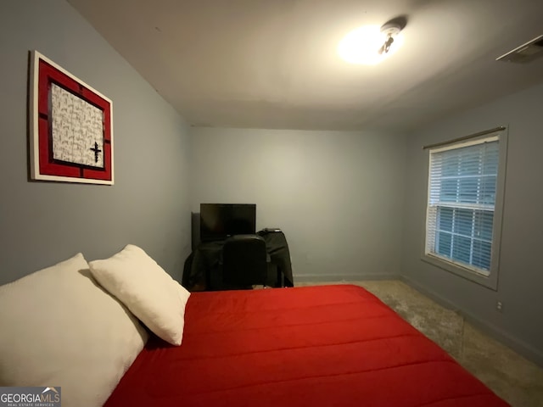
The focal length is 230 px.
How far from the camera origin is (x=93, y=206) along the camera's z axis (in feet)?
4.33

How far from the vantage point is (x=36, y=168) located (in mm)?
947

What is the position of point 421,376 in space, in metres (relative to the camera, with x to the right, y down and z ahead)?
(0.61, 0.71, 0.92)

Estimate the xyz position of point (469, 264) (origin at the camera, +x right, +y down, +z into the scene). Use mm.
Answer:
(2246, 697, 2559)

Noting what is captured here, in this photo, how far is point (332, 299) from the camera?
5.24 feet

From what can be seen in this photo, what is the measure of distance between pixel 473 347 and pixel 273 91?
9.75ft

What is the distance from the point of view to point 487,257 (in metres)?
2.36

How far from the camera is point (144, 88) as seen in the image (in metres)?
1.91

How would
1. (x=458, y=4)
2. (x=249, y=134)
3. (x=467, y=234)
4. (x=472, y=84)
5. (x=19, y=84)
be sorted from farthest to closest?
(x=249, y=134) → (x=467, y=234) → (x=472, y=84) → (x=458, y=4) → (x=19, y=84)

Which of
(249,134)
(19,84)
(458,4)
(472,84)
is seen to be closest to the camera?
(19,84)

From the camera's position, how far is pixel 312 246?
3.54m

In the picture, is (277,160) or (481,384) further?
(277,160)

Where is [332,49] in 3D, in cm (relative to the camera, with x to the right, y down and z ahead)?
(40, -101, 147)

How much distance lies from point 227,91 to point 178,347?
6.63 ft

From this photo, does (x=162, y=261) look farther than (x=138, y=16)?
Yes

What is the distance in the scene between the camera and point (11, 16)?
857 mm

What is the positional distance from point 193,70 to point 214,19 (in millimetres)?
603

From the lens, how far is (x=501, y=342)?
82.7 inches

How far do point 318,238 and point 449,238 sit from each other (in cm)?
166

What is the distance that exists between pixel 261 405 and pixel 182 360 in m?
0.42

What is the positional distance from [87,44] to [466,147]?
11.6 ft

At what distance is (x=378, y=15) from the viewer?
1.19 m

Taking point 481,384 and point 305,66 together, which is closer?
point 481,384
